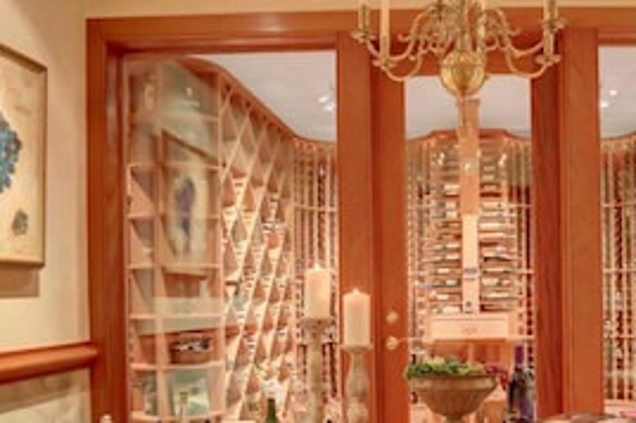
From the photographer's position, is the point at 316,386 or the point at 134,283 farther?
the point at 134,283

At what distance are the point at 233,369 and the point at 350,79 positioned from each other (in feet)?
5.08

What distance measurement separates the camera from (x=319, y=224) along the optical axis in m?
3.46

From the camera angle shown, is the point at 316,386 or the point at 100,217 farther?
the point at 100,217

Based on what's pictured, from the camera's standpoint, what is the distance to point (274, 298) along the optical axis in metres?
3.66

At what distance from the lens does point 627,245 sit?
3030 mm

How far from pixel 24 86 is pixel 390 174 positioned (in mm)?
1489

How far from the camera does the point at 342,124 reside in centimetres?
324

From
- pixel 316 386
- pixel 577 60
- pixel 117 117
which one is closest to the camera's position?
pixel 316 386

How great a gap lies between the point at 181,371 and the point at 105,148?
1100 millimetres

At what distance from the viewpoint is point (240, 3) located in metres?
3.42

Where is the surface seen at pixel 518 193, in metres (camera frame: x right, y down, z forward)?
(0.97, -0.09, 3.11)

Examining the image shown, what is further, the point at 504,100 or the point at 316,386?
the point at 504,100

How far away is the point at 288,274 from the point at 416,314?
82 cm

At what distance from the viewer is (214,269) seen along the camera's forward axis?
11.7ft

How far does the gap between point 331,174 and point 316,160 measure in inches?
5.0

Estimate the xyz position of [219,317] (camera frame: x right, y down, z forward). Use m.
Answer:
(-0.47, 0.55, 3.52)

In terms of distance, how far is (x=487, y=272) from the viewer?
3.04 metres

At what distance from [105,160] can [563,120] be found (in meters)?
2.13

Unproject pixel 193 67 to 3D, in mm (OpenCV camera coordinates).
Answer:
(-557, -677, 3634)

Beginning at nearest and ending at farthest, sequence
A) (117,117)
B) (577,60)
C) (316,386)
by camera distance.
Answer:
(316,386) < (577,60) < (117,117)

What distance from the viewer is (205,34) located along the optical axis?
3.45 m

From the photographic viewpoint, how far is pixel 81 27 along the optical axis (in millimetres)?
3550
